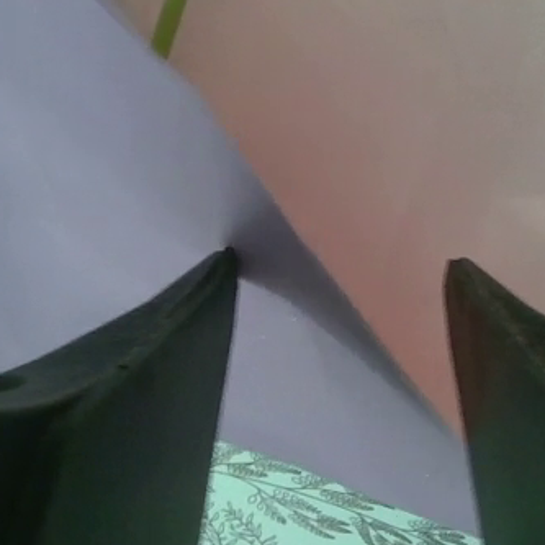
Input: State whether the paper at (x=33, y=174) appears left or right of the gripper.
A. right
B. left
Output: B. left
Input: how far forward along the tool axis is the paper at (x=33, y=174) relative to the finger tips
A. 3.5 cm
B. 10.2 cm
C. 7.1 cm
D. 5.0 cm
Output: D. 5.0 cm
